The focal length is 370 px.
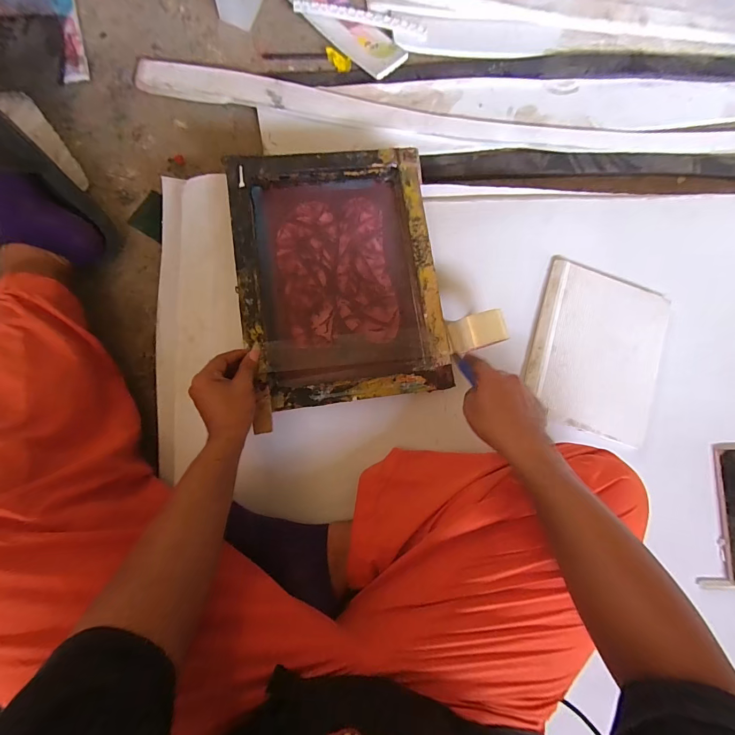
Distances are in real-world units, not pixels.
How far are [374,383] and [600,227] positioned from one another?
0.527 meters

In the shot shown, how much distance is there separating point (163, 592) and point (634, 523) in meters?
0.526

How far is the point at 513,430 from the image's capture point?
40.6 centimetres

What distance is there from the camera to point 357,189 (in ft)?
2.046

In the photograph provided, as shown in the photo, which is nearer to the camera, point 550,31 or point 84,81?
point 84,81

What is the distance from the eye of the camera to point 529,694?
40.1 centimetres

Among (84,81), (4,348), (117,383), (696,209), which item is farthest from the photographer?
(696,209)

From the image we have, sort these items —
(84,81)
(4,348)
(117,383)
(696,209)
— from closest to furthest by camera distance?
(4,348) < (117,383) < (84,81) < (696,209)

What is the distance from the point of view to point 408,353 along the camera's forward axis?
1.968ft

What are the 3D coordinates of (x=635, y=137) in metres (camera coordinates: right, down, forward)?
(0.547, -0.471, 0.749)

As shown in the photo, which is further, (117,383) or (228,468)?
(117,383)

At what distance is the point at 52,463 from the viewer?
439mm

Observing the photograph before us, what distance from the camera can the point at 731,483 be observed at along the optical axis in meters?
0.978

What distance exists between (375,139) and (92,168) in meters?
0.491

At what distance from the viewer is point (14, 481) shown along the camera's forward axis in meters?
0.403

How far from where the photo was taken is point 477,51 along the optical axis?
74.3 cm

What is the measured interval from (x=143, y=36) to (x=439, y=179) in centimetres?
59.0

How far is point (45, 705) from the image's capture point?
0.242 meters

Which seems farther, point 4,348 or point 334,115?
point 334,115

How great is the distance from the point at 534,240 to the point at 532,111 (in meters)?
0.314

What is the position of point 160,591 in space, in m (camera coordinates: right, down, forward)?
(-0.194, 0.210, 0.344)

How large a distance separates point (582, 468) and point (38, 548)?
24.88 inches

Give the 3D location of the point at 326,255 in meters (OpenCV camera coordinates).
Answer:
(-0.068, -0.186, 0.608)
